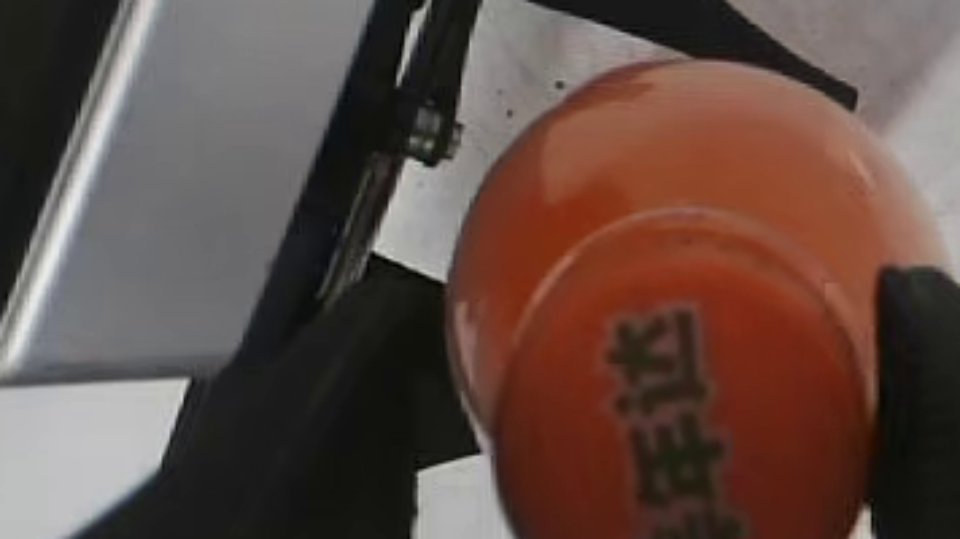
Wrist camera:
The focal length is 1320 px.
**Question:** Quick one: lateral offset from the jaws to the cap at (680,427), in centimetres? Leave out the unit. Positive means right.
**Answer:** 0.2

